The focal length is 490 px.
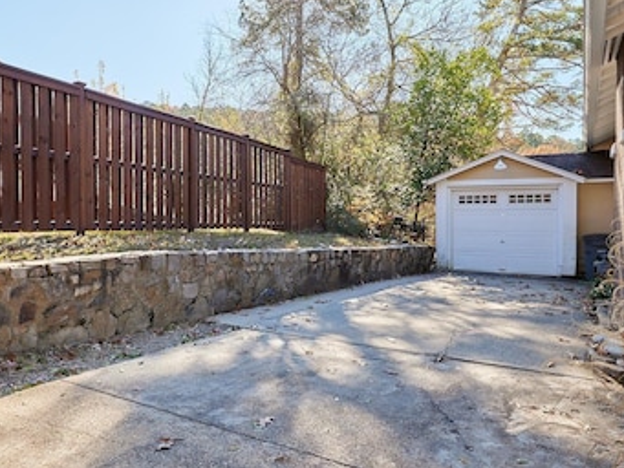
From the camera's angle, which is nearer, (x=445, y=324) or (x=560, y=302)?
(x=445, y=324)

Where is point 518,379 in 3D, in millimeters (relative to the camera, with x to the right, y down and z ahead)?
(1401, 1002, 3574)

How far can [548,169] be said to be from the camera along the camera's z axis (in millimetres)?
11624

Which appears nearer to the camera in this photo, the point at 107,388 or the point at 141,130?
the point at 107,388

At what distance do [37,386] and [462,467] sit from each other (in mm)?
2523

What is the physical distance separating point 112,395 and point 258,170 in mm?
6107

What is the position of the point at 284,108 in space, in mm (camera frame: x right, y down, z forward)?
(-864, -3628, 13918)

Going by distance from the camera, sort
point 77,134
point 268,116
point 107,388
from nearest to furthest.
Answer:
1. point 107,388
2. point 77,134
3. point 268,116

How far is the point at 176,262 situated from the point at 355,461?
3.21 m

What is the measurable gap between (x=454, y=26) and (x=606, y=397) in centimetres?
1672

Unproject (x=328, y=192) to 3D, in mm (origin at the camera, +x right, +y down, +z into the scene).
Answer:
(354, -1095, 12837)

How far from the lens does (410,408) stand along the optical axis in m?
2.96

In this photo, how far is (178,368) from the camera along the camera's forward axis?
3.48 m

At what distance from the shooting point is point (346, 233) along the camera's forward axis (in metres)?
12.6

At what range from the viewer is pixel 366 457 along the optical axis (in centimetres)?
234

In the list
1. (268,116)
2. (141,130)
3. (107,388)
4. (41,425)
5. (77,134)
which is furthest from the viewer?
(268,116)

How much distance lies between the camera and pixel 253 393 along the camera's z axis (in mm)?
3061

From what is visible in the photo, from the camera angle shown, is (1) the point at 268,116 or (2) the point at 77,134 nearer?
(2) the point at 77,134

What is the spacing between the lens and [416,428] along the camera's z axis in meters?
2.69

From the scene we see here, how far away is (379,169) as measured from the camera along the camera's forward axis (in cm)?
1489

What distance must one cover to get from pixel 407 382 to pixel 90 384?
6.92 ft

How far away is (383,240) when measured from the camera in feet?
41.8

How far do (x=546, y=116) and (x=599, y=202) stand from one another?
367 inches
